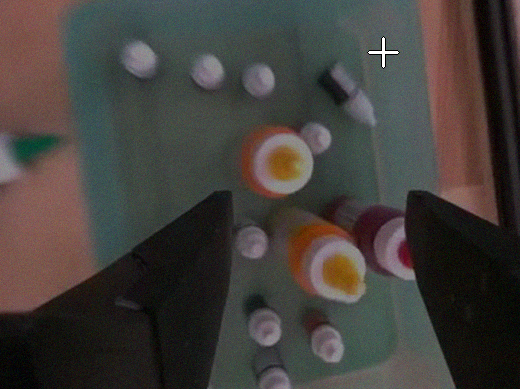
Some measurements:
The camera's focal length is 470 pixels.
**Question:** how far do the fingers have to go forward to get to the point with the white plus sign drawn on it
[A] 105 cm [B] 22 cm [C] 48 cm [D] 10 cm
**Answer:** [B] 22 cm

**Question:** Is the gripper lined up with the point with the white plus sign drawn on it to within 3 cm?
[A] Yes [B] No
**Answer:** [B] No

